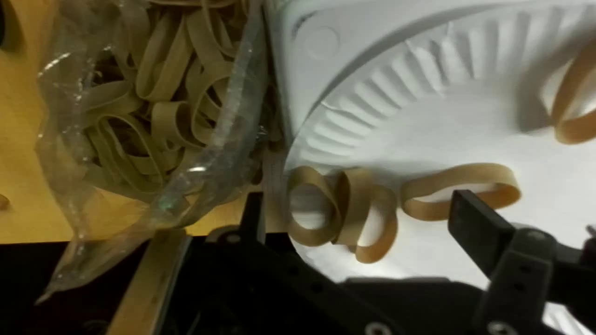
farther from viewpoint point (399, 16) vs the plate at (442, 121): The plate at (442, 121)
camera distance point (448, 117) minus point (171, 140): -37 millimetres
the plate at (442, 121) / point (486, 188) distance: 46 millimetres
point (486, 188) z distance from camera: 174 millimetres
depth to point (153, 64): 182 millimetres
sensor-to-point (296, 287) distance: 85 millimetres
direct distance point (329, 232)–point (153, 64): 135 millimetres
